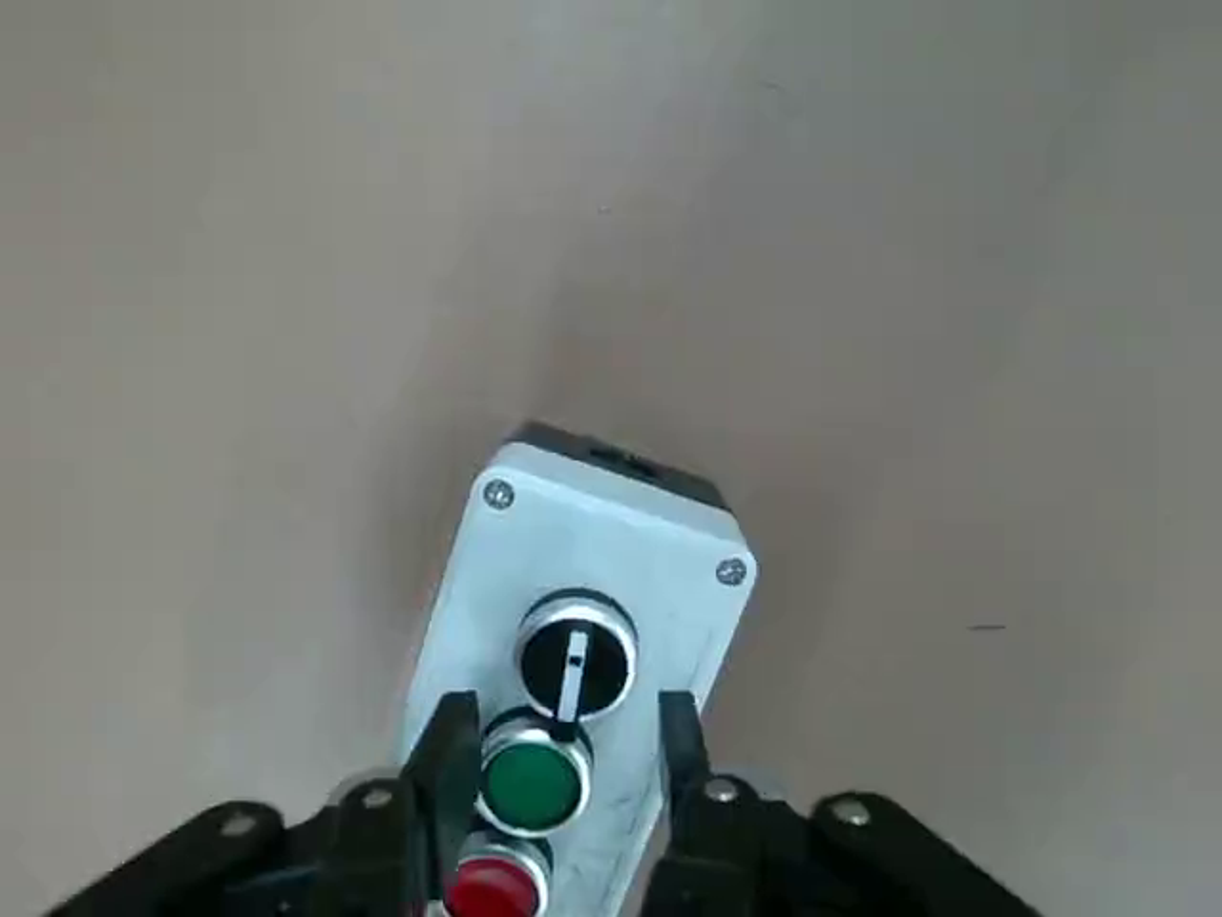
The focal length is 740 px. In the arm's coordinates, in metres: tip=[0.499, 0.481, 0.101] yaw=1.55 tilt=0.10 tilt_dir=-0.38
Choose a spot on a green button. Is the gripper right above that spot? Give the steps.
Green button: at (531, 784)
Spot straight below the gripper: (576, 699)
Offset right in the image ≈ -0.011 m
Offset up in the image ≈ -0.023 m
Image right, in the arm's axes = (cos(yaw), sin(yaw)) = (cos(1.55), sin(1.55)) = (0.021, 1.000)
Image up, in the arm's axes = (-sin(yaw), cos(yaw)) = (-1.000, 0.021)
Move = offset right · image right + offset up · image up = -0.011 · (0.021, 1.000) + (-0.023) · (-1.000, 0.021) = (0.023, -0.011) m
Goal = tip + move = (0.499, 0.481) + (0.023, -0.011) = (0.522, 0.470) m
Distance to move = √(0.023² + (-0.011)²) = 0.025 m
Lined up (within 0.02 m)? 0.025 ≥ 0.02, so no
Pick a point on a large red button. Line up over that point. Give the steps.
Large red button: at (489, 887)
Spot straight below the gripper: (576, 699)
Offset right in the image ≈ -0.021 m
Offset up in the image ≈ -0.048 m
Image right, in the arm's axes = (cos(yaw), sin(yaw)) = (cos(1.55), sin(1.55)) = (0.021, 1.000)
Image up, in the arm's axes = (-sin(yaw), cos(yaw)) = (-1.000, 0.021)
Move = offset right · image right + offset up · image up = -0.021 · (0.021, 1.000) + (-0.048) · (-1.000, 0.021) = (0.048, -0.022) m
Goal = tip + move = (0.499, 0.481) + (0.048, -0.022) = (0.547, 0.459) m
Distance to move = √(0.048² + (-0.022)²) = 0.053 m
Lined up before moving (within 0.02 m)? 0.053 ≥ 0.02, so no
